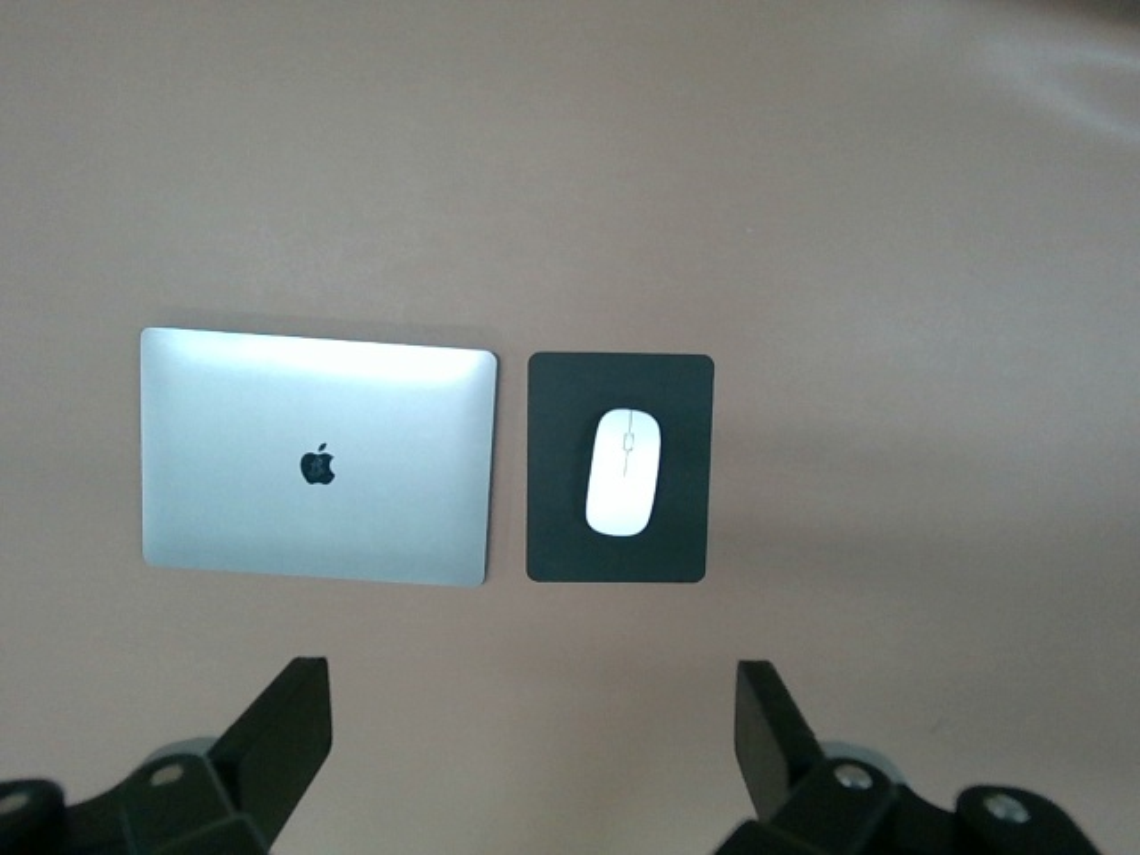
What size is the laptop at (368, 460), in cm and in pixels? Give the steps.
True span ≈ 30.6 cm
Edges: (141, 445), (491, 469)
Span in pixels = √((491 - 141)² + (469 - 445)²) = 351 px
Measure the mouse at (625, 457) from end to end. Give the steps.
True span ≈ 11.0 cm
Edges: (615, 534), (632, 410)
Span in pixels = √((632 - 615)² + (534 - 410)²) = 125 px
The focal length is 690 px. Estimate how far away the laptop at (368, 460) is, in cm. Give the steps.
Distance from the camera = focal length · true span / span in pixels = 690 · 30.6 / 351 = 60.2 cm
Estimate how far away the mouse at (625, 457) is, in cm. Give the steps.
Distance from the camera = focal length · true span / span in pixels = 690 · 11.0 / 125 = 60.7 cm
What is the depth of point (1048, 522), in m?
0.64
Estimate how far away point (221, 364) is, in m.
0.59
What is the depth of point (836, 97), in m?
0.59
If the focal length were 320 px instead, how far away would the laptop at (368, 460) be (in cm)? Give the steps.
Distance from the camera = focal length · true span / span in pixels = 320 · 30.6 / 351 = 27.9 cm
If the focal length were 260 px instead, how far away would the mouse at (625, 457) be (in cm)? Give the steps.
Distance from the camera = focal length · true span / span in pixels = 260 · 11.0 / 125 = 22.9 cm
